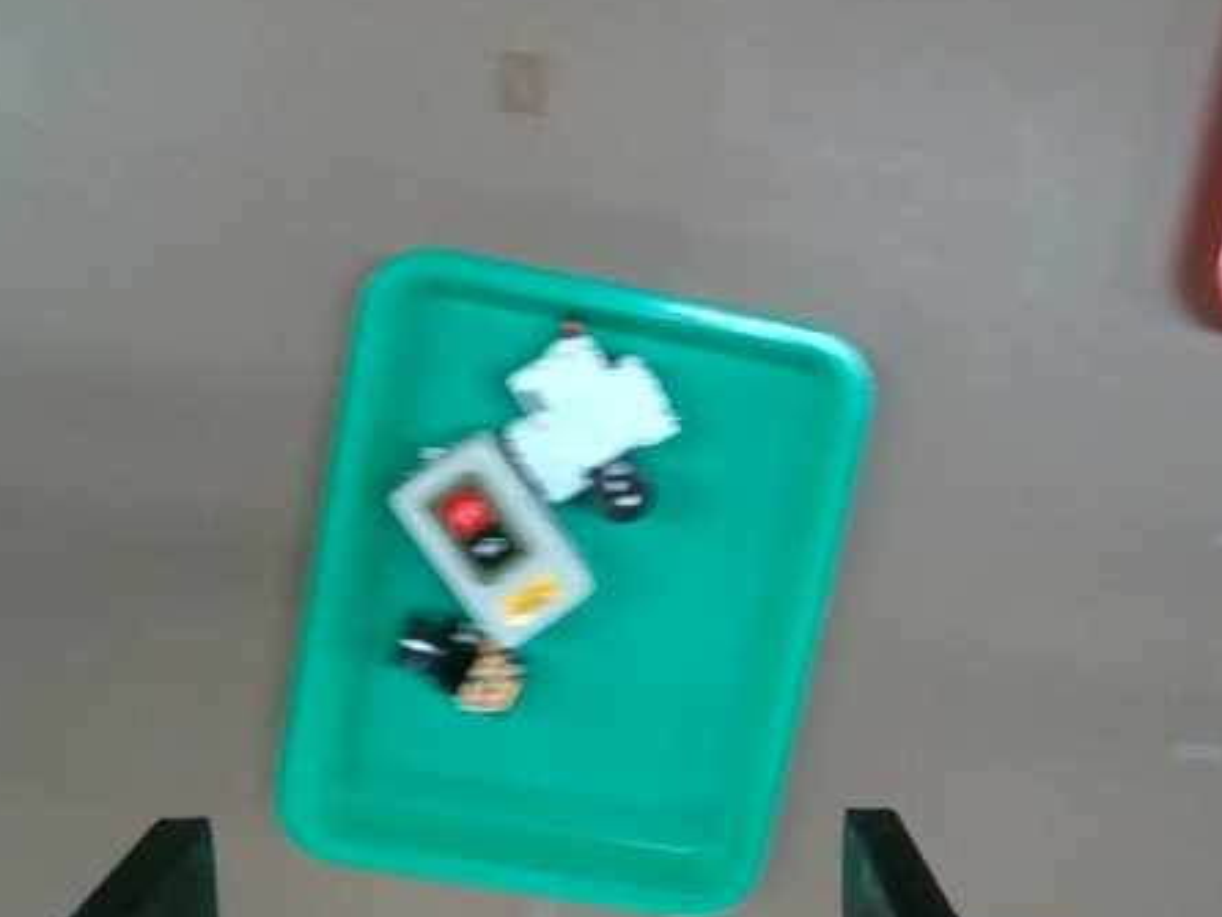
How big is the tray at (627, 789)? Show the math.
Physical size ≈ 32.8 cm
Edge pixels: (506, 888), (629, 288)
Size in pixels = √((629 - 506)² + (888 - 288)²) = 612 px
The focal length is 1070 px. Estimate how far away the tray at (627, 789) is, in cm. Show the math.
Depth = focal length × physical size / size in pixels = 1070 × 32.8 / 612 = 57.3 cm
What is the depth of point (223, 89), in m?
0.533
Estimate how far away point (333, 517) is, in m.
0.539
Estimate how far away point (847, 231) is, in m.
0.562
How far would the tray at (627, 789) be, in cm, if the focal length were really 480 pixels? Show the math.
Depth = focal length × physical size / size in pixels = 480 × 32.8 / 612 = 25.7 cm
